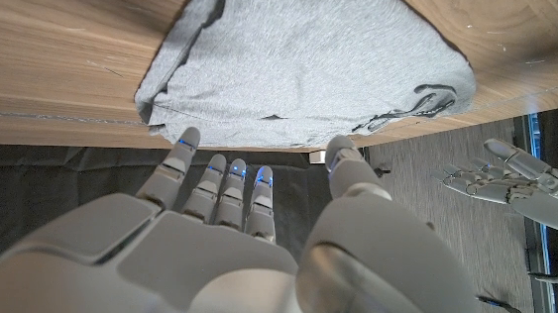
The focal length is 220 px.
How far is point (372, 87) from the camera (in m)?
0.305
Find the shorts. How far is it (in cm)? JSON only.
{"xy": [301, 67], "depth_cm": 24.8}
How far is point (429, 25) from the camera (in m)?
0.199
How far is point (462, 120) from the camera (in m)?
0.574
